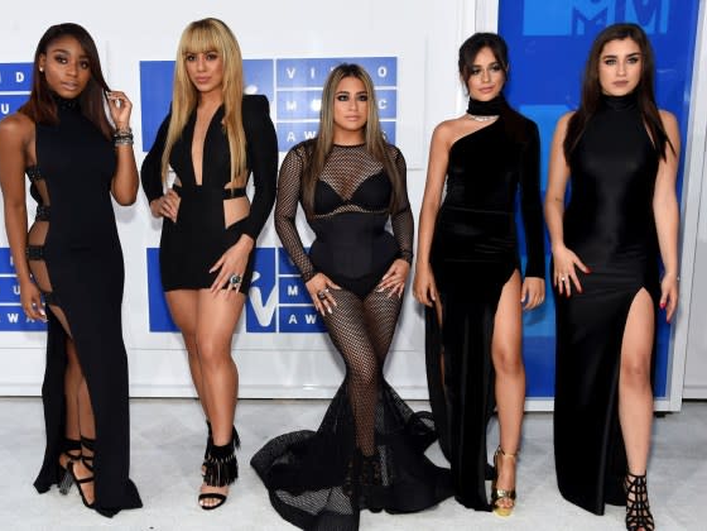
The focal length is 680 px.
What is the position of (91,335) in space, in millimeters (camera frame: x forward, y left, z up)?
(2532, 978, -262)

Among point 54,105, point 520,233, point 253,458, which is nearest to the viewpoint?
point 54,105

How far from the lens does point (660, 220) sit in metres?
2.53

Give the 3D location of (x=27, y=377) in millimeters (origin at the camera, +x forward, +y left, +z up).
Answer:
(3955, 1907, -653)

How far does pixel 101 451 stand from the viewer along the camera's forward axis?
259 centimetres

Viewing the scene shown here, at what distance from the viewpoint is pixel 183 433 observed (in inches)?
136

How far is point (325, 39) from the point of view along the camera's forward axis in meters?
3.60

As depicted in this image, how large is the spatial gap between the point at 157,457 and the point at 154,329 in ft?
3.02

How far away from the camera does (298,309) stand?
3.85m

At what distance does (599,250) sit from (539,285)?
250 mm

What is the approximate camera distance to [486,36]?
2489 millimetres

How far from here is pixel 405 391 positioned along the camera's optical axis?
391cm

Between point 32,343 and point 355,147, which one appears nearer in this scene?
point 355,147

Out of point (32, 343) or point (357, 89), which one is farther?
point (32, 343)

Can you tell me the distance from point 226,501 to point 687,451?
7.13ft

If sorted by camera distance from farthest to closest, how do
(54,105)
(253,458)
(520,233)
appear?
(520,233), (253,458), (54,105)

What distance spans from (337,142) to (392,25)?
3.97 ft

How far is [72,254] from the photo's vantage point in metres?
2.48

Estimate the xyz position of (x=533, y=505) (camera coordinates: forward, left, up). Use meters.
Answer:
(2.76, -0.72, -0.96)

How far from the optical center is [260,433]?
3.47 m

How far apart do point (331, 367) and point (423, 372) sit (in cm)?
52

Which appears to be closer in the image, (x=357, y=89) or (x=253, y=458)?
(x=357, y=89)

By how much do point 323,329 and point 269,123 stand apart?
1.50m
